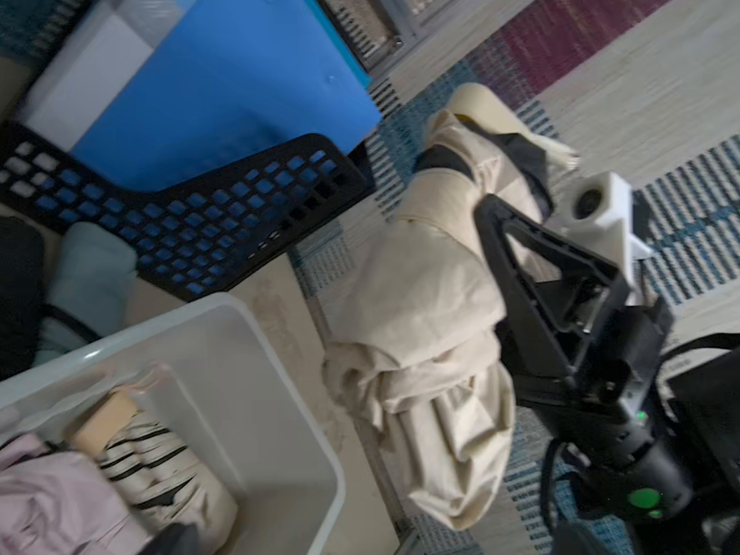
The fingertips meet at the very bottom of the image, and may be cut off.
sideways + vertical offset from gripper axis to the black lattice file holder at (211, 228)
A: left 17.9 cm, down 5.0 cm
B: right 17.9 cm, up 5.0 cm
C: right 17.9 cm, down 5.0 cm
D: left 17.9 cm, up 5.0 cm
A

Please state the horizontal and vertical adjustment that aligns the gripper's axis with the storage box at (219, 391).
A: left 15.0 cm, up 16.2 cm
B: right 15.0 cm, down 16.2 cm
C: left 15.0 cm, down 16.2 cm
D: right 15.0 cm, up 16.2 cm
C

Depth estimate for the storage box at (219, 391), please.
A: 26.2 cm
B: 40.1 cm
B

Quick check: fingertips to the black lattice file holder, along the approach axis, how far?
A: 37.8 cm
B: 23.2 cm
A

